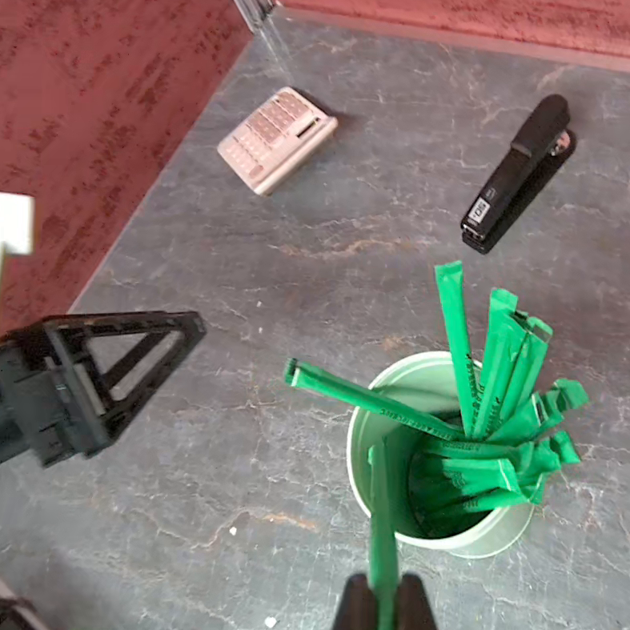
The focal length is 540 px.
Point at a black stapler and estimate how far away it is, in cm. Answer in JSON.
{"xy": [542, 144], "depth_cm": 50.0}
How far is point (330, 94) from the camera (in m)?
0.676
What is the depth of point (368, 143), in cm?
62.6
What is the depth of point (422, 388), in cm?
36.3
